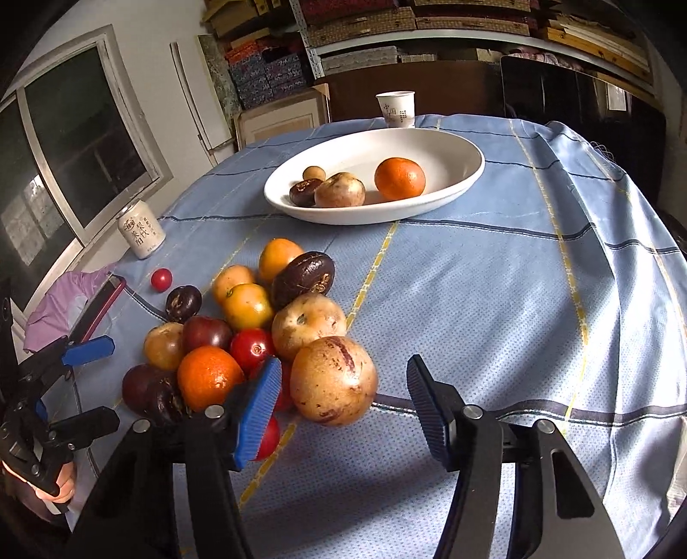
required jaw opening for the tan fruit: 4.2 cm
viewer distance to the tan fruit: 11.0 cm
